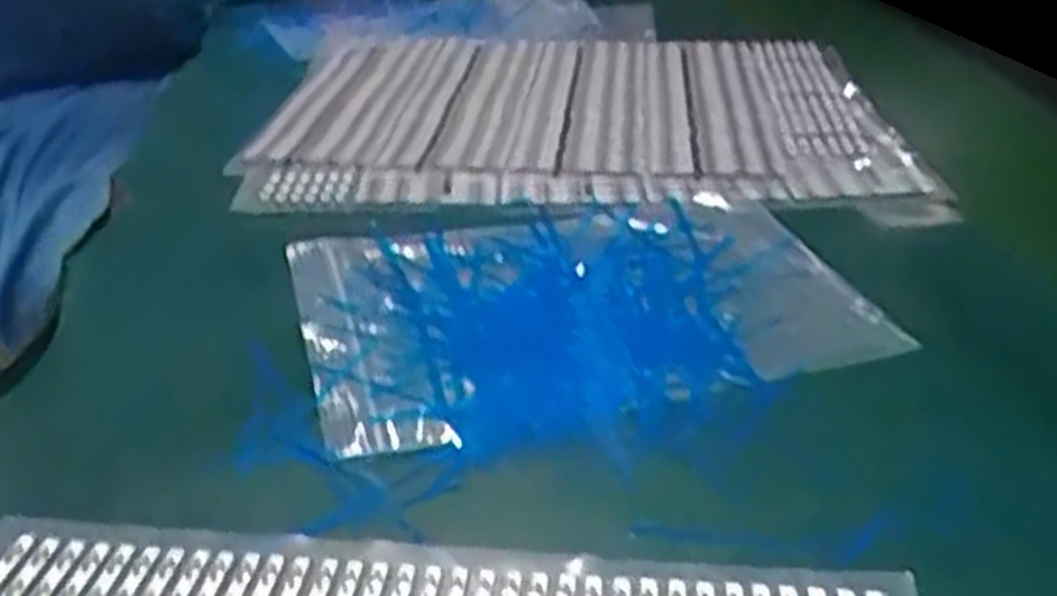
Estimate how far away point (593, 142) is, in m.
0.553
